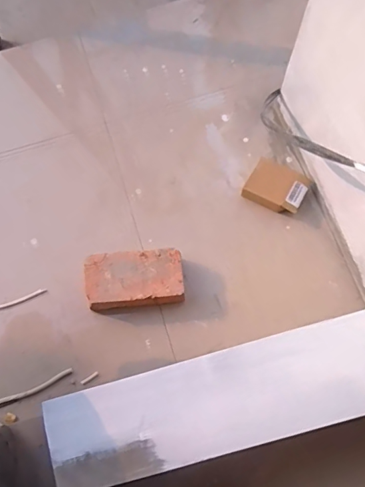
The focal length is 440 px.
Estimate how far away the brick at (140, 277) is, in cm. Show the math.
Edges: (84, 285), (183, 275)
Physical size ≈ 19.5 cm
Size in the image = sqrt((183 - 84)^2 + (285 - 275)^2) = 100 px
Depth = focal length * physical size / size in the image = 440 * 19.5 / 100 = 85.8 cm
